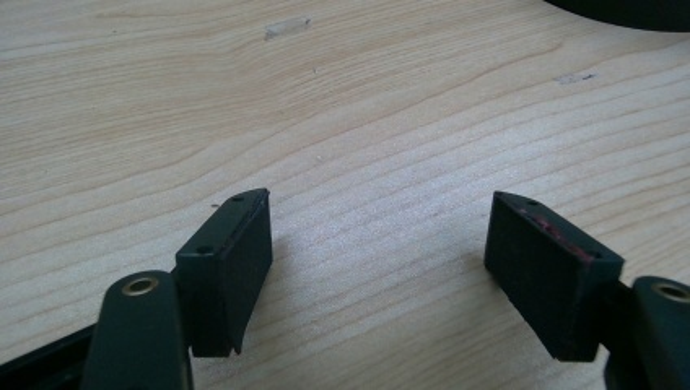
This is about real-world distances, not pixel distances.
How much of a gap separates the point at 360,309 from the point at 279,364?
26mm

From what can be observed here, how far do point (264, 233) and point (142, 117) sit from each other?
3.32 inches

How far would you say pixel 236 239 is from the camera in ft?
0.230

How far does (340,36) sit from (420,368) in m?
0.136

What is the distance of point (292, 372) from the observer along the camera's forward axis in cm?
9.3

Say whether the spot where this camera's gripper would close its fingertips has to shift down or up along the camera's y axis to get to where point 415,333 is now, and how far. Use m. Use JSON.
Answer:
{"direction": "down", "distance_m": 0.032}

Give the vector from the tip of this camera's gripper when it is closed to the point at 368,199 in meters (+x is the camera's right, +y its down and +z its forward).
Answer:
(-0.002, -0.005, 0.006)

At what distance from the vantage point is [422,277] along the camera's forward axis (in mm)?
106

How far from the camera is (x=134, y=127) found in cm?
13.2

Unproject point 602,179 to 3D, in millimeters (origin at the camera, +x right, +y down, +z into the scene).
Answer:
(91, -5, 122)

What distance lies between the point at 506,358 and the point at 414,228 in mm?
44

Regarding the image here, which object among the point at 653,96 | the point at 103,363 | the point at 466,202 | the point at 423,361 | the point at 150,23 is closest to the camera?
the point at 103,363

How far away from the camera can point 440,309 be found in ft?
0.331

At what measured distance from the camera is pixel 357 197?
0.389ft

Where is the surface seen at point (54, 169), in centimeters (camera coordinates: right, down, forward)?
(-10.2, -0.9, 12.3)

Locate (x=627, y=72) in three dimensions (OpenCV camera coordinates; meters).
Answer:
(0.121, -0.052, 0.148)

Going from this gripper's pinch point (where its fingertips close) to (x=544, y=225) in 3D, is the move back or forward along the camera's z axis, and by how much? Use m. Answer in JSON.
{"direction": "back", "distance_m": 0.042}

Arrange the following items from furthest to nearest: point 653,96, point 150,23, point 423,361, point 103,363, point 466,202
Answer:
point 150,23 → point 653,96 → point 466,202 → point 423,361 → point 103,363

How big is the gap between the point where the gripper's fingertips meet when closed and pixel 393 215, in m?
0.006

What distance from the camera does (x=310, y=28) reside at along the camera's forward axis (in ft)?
0.528

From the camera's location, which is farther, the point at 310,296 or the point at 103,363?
the point at 310,296

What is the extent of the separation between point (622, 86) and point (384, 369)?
147 millimetres

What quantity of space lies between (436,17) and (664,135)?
4.10 inches

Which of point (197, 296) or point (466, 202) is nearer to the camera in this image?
point (197, 296)

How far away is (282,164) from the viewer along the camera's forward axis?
0.124m

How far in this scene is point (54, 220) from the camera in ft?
0.373

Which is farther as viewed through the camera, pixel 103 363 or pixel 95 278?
pixel 95 278
